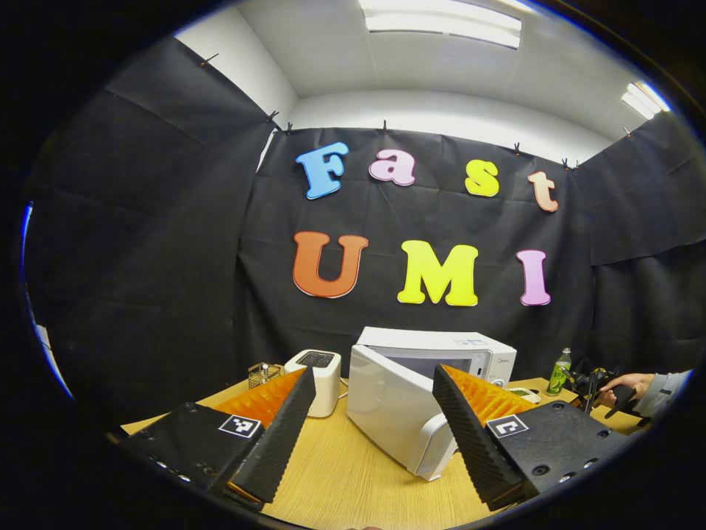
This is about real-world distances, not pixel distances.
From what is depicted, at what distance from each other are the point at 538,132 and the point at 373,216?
139.1 centimetres

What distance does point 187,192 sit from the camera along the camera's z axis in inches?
25.91

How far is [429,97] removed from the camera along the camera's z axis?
128.4 centimetres

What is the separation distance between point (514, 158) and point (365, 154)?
2.651 feet

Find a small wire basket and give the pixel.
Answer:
[257,374]

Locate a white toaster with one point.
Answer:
[316,372]

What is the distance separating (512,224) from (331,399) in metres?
1.017

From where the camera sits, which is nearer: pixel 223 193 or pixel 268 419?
pixel 268 419

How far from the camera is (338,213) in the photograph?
3.228ft

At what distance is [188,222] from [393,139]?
1.010m

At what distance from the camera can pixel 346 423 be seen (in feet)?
1.465

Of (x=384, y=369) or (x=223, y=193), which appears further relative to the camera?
(x=223, y=193)

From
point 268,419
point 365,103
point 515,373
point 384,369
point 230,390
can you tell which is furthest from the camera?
point 365,103

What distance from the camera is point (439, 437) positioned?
209 millimetres

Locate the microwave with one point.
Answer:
[435,350]

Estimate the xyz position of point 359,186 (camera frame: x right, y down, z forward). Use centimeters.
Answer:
(2.2, -39.7, 99.8)

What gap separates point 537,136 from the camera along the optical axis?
96.1 cm

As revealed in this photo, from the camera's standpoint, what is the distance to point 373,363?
401mm

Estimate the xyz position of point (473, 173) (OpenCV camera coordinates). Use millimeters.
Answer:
(555, -501, 929)

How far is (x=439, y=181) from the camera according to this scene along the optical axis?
37.78 inches
